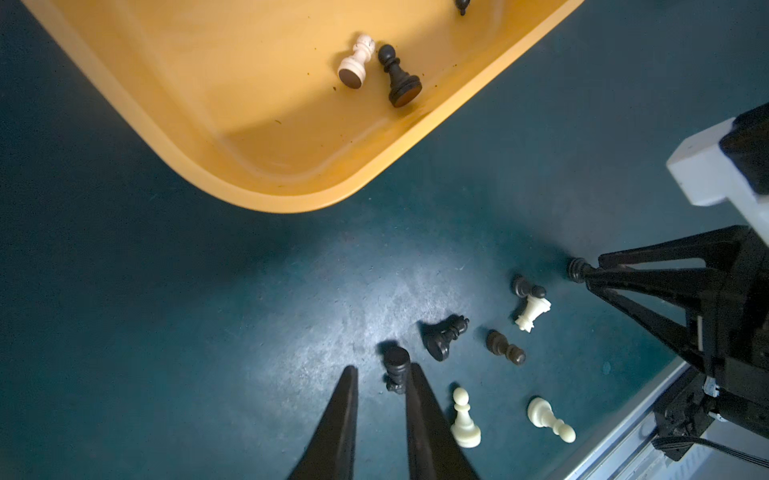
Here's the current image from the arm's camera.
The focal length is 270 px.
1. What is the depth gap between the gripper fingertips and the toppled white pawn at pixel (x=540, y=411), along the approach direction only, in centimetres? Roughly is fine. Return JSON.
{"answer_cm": 7}
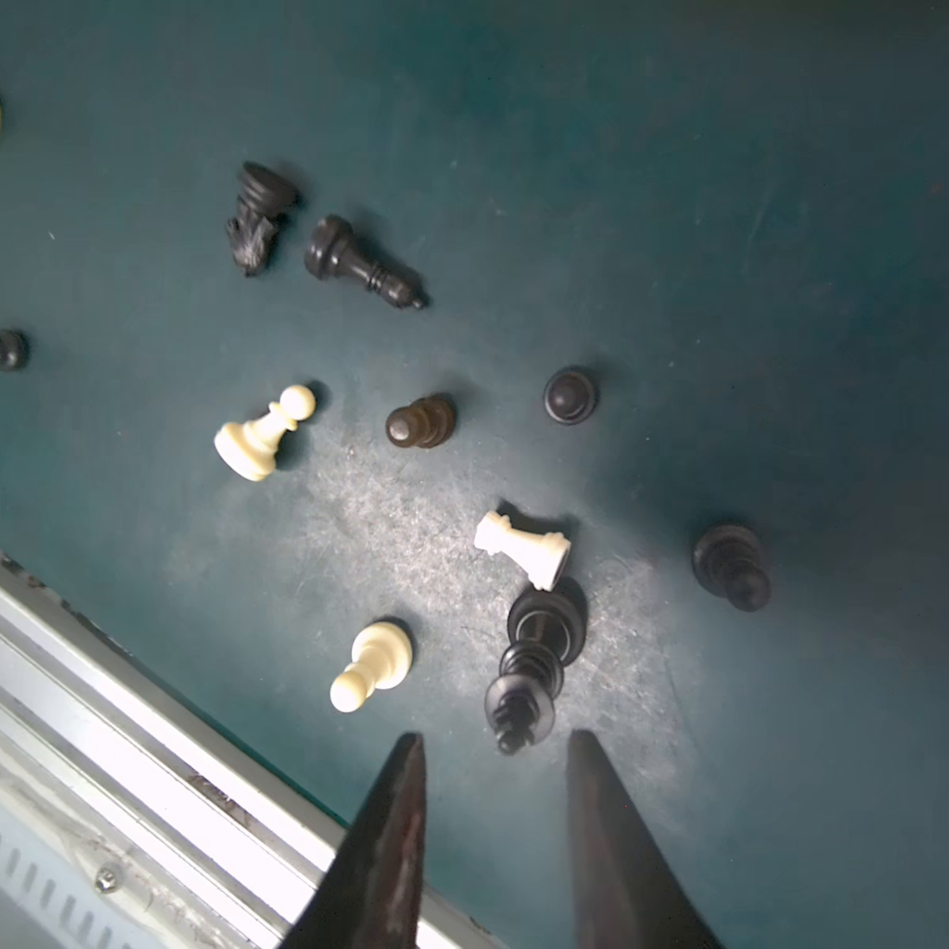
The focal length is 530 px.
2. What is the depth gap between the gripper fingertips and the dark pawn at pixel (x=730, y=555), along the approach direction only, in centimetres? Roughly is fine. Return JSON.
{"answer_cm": 6}
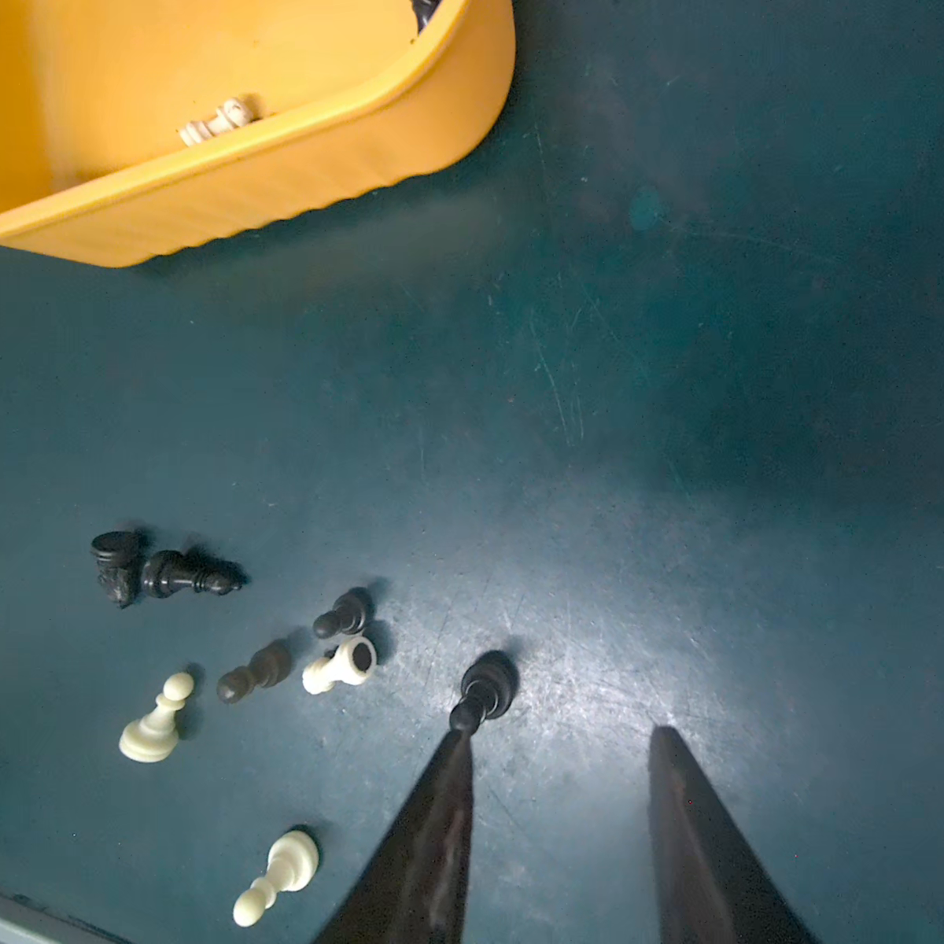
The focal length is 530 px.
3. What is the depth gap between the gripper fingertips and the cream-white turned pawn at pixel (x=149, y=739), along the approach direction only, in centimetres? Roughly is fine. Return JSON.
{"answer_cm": 10}
